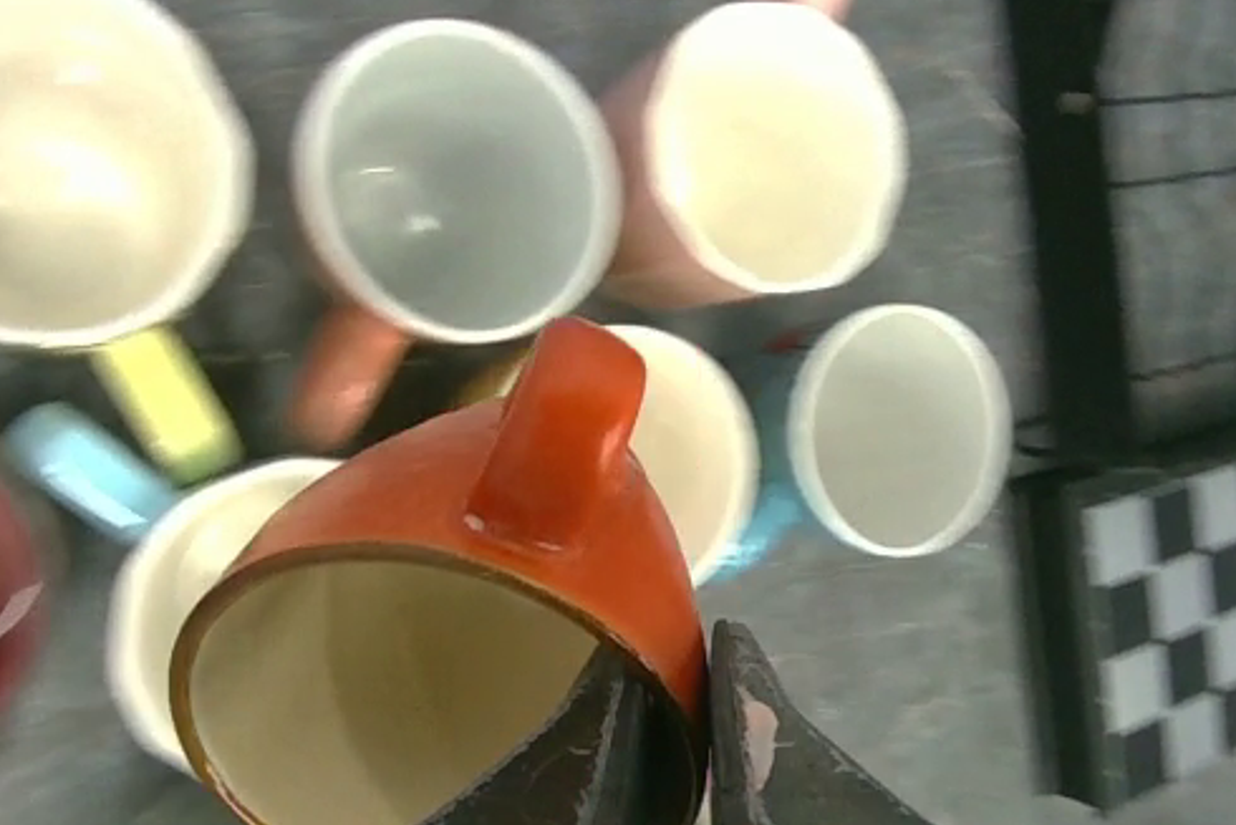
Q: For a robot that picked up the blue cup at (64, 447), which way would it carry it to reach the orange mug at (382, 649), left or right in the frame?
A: right
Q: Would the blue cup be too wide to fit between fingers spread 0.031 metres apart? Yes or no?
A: No.
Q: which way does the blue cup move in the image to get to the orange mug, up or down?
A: down
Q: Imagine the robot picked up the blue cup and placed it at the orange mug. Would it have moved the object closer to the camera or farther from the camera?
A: closer
